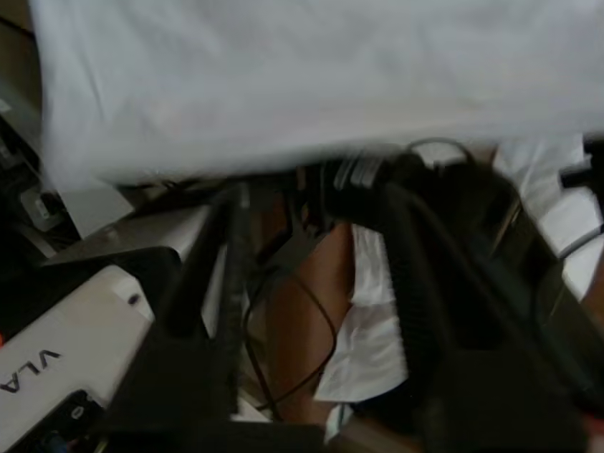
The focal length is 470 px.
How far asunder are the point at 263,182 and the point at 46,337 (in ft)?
0.792

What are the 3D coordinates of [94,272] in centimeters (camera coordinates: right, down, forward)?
(-14.1, 3.1, 31.1)

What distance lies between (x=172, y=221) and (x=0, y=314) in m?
0.131

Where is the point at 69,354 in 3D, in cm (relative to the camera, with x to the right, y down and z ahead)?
(-13.7, 7.6, 26.9)

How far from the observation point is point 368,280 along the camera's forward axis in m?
0.790

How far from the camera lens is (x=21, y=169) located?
0.554m

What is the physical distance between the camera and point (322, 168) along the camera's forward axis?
47.7 cm

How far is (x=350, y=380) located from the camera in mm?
995

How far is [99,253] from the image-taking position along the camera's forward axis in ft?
1.103

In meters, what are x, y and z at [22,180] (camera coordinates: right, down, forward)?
(-0.343, -0.057, 0.555)

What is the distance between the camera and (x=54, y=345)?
0.272 metres

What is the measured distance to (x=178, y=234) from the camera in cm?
34.3

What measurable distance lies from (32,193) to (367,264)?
0.499 m

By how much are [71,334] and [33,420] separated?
0.167ft

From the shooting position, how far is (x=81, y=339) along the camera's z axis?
0.904ft

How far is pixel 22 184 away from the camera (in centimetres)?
55.6
